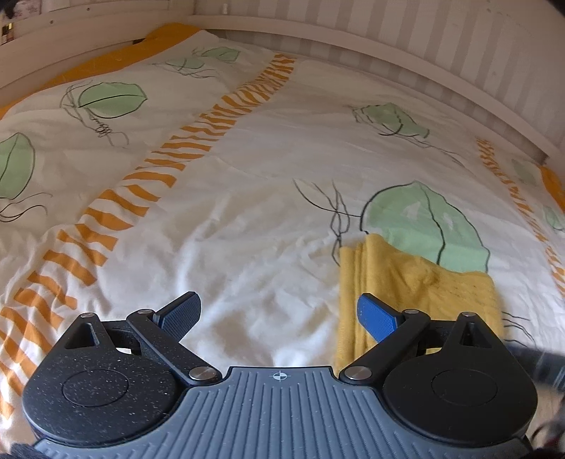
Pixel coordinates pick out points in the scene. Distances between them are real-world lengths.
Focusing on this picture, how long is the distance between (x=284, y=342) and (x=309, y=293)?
56mm

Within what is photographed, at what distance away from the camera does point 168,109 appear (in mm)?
448

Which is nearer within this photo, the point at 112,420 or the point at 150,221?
the point at 112,420

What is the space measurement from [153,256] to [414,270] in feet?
0.903

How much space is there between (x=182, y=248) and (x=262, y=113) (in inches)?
15.15

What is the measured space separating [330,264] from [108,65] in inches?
28.46

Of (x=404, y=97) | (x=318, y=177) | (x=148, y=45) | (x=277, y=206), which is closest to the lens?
(x=277, y=206)

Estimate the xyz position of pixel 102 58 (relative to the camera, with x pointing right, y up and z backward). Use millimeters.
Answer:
(-485, 488, -467)

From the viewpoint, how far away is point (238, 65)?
70.0cm

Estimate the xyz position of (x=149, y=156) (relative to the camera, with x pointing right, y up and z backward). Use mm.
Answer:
(-202, 123, -357)

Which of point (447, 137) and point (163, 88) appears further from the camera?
point (447, 137)

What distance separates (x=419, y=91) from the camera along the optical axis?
0.803 meters

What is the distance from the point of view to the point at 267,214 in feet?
1.003

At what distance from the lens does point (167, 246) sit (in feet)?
0.801

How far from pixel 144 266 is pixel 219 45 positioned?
871mm

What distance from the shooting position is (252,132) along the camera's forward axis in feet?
1.462

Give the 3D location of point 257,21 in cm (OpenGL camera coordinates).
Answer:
(-8.3, 81.1, -74.0)

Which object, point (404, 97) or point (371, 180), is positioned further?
point (404, 97)

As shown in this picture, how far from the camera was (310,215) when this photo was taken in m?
0.321

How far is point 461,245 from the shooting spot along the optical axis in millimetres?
328

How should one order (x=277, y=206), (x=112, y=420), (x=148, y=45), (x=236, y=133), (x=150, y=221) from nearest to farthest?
(x=112, y=420)
(x=150, y=221)
(x=277, y=206)
(x=236, y=133)
(x=148, y=45)

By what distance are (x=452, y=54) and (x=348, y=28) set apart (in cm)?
41.8

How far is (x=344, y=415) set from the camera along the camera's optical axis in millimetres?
47
